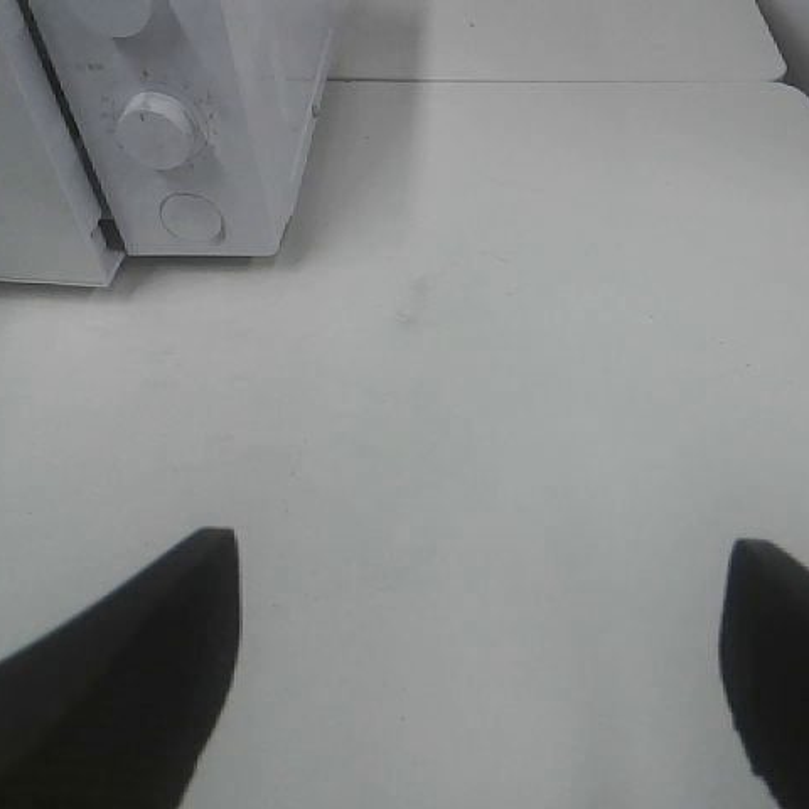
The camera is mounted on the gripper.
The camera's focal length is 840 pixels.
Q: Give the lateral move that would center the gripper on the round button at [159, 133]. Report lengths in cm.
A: left by 16.5
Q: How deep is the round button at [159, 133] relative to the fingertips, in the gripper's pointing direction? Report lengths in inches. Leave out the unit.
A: 14.1
